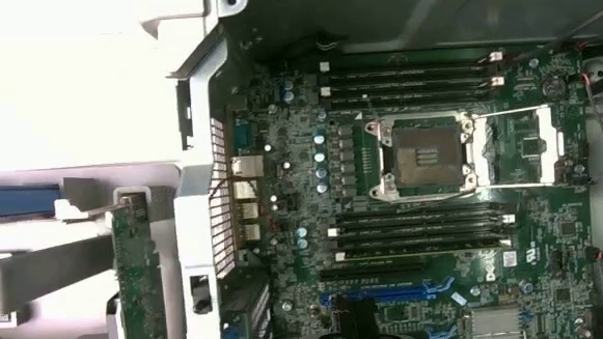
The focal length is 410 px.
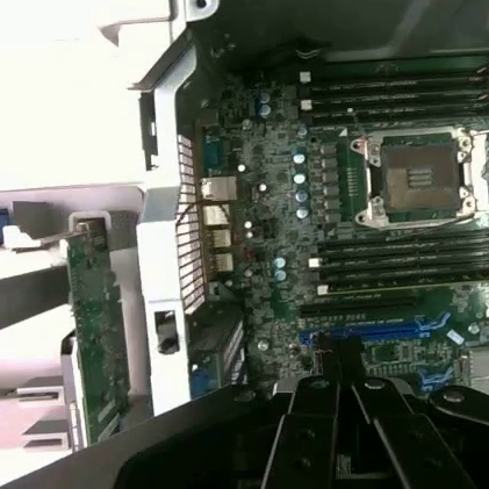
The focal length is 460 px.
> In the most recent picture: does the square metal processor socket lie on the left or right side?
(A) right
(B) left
(A)
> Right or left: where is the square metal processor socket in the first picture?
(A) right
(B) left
(A)
